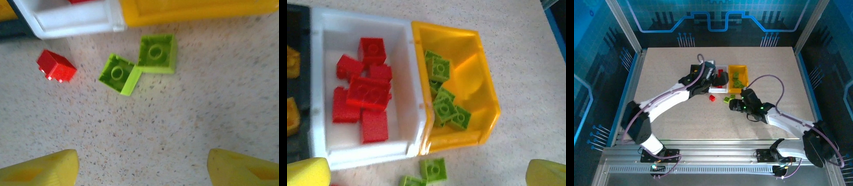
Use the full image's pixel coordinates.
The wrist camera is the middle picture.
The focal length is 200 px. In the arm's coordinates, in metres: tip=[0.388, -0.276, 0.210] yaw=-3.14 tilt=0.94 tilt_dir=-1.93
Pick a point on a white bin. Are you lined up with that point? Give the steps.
White bin: pixel (316, 76)
Spot straight below the gripper: (362, 172)
Offset right in the image ≈ -0.069 m
Offset up in the image ≈ 0.089 m
Image right, in the arm's axes = (cos(yaw), sin(yaw)) = (cos(-3.14), sin(-3.14)) = (-1.000, -0.002)
Image up, in the arm's axes = (-sin(yaw), cos(yaw)) = (0.002, -1.000)
Move = offset right · image right + offset up · image up = -0.069 · (-1.000, -0.002) + 0.089 · (0.002, -1.000) = (0.069, -0.089) m
Goal = tip + move = (0.388, -0.276) + (0.069, -0.089) = (0.457, -0.365) m
Length of the move = √(0.069² + (-0.089)²) = 0.113 m
Lined up (within 0.02 m)? 0.113 ≥ 0.02, so no
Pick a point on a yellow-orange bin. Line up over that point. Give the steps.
Yellow-orange bin: pixel (489, 104)
Spot straight below the gripper: (362, 172)
Offset right in the image ≈ 0.162 m
Offset up in the image ≈ 0.098 m
Image right, in the arm's axes = (cos(yaw), sin(yaw)) = (cos(-3.14), sin(-3.14)) = (-1.000, -0.002)
Image up, in the arm's axes = (-sin(yaw), cos(yaw)) = (0.002, -1.000)
Move = offset right · image right + offset up · image up = 0.162 · (-1.000, -0.002) + 0.098 · (0.002, -1.000) = (-0.162, -0.098) m
Goal = tip + move = (0.388, -0.276) + (-0.162, -0.098) = (0.226, -0.374) m
Length of the move = √((-0.162)² + (-0.098)²) = 0.189 m
Lined up before moving (within 0.02 m)? 0.189 ≥ 0.02, so no
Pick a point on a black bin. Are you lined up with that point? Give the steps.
Black bin: pixel (287, 89)
Spot straight below the gripper: (362, 172)
Offset right in the image ≈ -0.108 m
Offset up in the image ≈ 0.098 m
Image right, in the arm's axes = (cos(yaw), sin(yaw)) = (cos(-3.14), sin(-3.14)) = (-1.000, -0.002)
Image up, in the arm's axes = (-sin(yaw), cos(yaw)) = (0.002, -1.000)
Move = offset right · image right + offset up · image up = -0.108 · (-1.000, -0.002) + 0.098 · (0.002, -1.000) = (0.108, -0.098) m
Goal = tip + move = (0.388, -0.276) + (0.108, -0.098) = (0.496, -0.374) m
Length of the move = √(0.108² + (-0.098)²) = 0.146 m
Lined up (within 0.02 m)? 0.146 ≥ 0.02, so no
